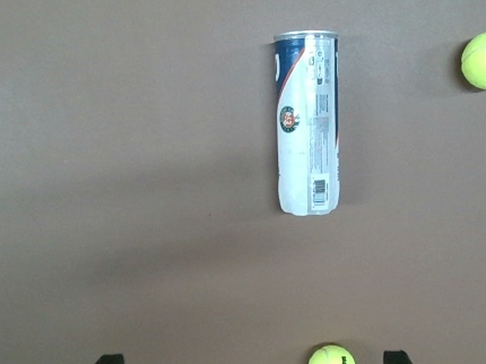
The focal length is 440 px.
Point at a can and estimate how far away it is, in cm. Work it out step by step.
Pixel: (305, 53)
Edges: (306, 31), (308, 214)
Size in pixels = √((308 - 306)² + (214 - 31)²) = 183 px
Actual size ≈ 20.4 cm
Depth = focal length · actual size / size in pixels = 440 · 20.4 / 183 = 49.0 cm
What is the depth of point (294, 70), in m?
0.480
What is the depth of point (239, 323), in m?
0.626
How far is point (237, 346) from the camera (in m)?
0.634
